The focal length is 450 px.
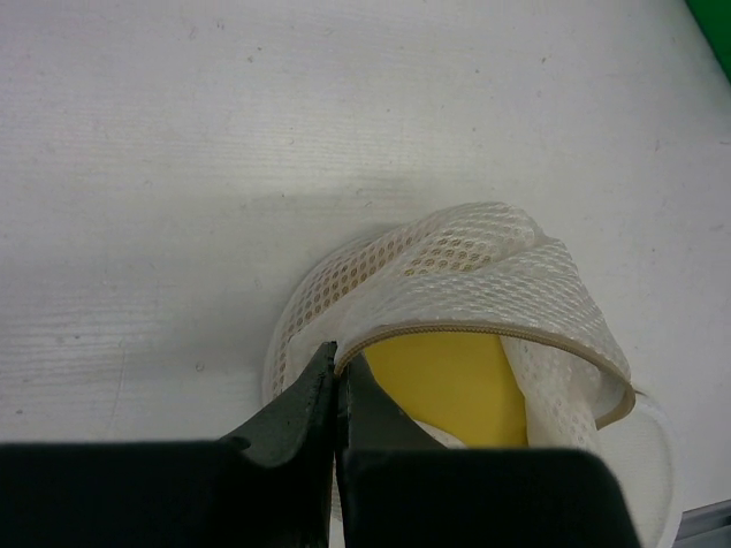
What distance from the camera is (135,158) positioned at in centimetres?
19.4

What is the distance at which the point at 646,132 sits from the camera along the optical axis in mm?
281

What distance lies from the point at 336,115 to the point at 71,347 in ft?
0.521

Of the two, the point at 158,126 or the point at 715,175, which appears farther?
the point at 715,175

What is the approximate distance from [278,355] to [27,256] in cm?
11.2

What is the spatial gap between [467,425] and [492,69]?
18.8 centimetres

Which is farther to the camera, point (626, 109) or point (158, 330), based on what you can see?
point (626, 109)

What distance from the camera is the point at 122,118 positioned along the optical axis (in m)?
0.191

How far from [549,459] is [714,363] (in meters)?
0.382

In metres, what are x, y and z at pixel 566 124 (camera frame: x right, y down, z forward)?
(0.119, -0.088, 0.261)

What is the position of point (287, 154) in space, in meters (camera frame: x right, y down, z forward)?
(-0.037, -0.056, 0.214)

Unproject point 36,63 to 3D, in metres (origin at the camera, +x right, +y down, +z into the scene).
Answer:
(-0.132, -0.084, 0.180)

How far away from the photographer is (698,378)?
31.9 cm

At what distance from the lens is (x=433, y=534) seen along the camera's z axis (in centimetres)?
3.0

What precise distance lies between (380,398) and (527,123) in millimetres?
211

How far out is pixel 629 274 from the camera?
0.287 m

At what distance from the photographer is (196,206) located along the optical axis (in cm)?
20.4

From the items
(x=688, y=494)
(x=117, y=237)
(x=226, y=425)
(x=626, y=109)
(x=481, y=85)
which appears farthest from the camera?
(x=688, y=494)

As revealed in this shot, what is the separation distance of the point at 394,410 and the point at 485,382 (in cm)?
13.5

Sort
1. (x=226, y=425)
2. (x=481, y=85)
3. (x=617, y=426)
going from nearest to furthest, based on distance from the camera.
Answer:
1. (x=226, y=425)
2. (x=481, y=85)
3. (x=617, y=426)

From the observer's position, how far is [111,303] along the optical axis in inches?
7.75

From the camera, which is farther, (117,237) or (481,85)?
(481,85)

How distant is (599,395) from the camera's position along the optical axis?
0.633 ft
